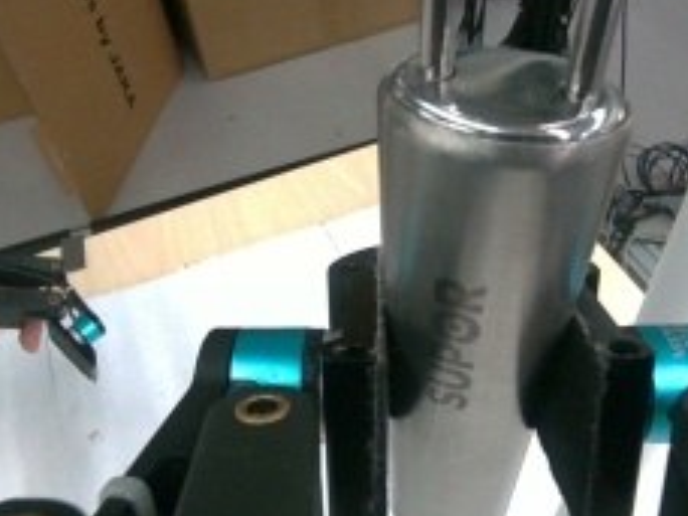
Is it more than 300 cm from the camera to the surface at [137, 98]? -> No.
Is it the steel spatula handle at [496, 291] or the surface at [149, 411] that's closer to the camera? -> The steel spatula handle at [496, 291] sits closer.
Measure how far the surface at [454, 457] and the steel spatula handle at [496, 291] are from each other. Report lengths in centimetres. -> Just about 3.8 cm.
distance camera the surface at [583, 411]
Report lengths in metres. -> 0.083 m from the camera.
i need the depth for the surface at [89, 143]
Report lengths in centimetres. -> 142.2 cm or so.
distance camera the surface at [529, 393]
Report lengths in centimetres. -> 9.3 cm.
